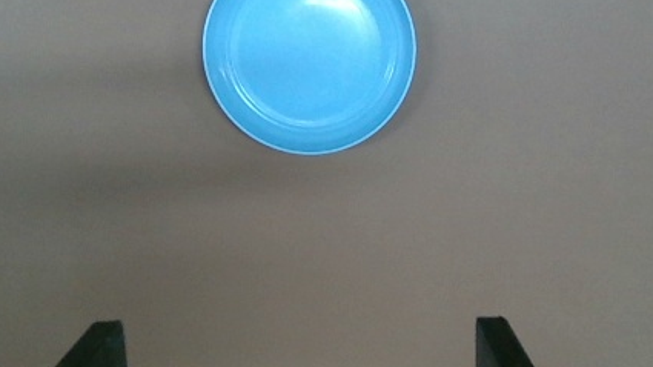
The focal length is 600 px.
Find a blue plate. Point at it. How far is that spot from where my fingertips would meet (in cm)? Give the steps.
Where the fingertips would meet: at (301, 326), depth ≈ 16.4 cm
Blue plate: at (309, 42), depth ≈ 56.9 cm
Ahead = object depth - fingertip depth = 56.9 - 16.4 = 40.5 cm
Right of the fingertips ≈ -1.9 cm
Down from the fingertips ≈ -12.5 cm
Straight-line distance = sqrt(ahead^2 + right^2 + down^2) = sqrt(40.5^2 + (-1.9)^2 + (-12.5)^2) = 42.4 cm
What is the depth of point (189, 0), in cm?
56.4
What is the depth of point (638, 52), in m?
0.58
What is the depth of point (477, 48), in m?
0.58
